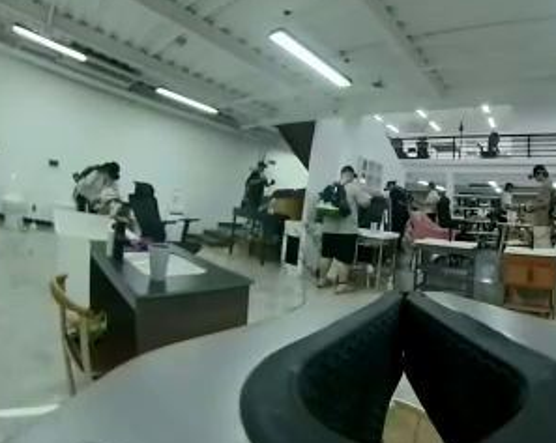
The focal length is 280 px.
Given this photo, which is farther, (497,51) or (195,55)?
(195,55)

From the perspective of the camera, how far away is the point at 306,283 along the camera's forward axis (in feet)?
12.855

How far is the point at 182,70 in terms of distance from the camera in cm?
435.1

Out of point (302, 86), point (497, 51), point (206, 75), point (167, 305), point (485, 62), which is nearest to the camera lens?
point (167, 305)

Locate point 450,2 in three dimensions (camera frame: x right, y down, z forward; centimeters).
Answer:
(123.3, -175.0, 151.8)

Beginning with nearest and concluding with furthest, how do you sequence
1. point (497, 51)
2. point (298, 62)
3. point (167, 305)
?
1. point (167, 305)
2. point (497, 51)
3. point (298, 62)

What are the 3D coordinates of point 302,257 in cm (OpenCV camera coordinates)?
(32.7, 50.3, 415.0)

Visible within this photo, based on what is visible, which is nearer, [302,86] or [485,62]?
[485,62]

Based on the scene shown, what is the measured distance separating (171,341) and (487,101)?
3.931 m

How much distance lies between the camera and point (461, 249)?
2.750 meters

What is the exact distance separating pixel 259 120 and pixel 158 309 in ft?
16.259

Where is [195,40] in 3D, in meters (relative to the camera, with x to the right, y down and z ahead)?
(-1.198, -2.164, 3.314)

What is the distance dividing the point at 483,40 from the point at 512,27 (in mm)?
334

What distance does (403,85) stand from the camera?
325.4cm

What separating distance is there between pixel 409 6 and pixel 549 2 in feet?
3.955

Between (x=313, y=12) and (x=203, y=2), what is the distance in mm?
1163

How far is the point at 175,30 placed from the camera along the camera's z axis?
3.166m

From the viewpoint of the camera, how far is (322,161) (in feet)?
15.192

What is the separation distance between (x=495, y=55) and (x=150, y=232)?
416.8 cm

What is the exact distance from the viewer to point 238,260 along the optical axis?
193.23 inches

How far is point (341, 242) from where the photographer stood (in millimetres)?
3608

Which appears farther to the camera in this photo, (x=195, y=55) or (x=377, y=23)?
(x=195, y=55)

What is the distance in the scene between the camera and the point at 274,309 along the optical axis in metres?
2.952
